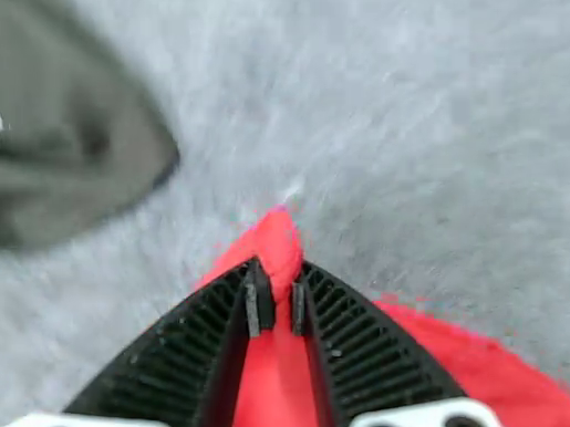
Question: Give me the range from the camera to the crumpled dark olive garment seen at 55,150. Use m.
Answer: 0.219 meters

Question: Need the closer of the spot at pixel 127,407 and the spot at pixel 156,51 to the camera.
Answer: The spot at pixel 127,407

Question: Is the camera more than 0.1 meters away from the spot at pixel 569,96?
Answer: Yep

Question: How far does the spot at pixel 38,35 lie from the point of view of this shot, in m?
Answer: 0.221 meters

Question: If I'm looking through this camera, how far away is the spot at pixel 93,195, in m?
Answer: 0.220 meters

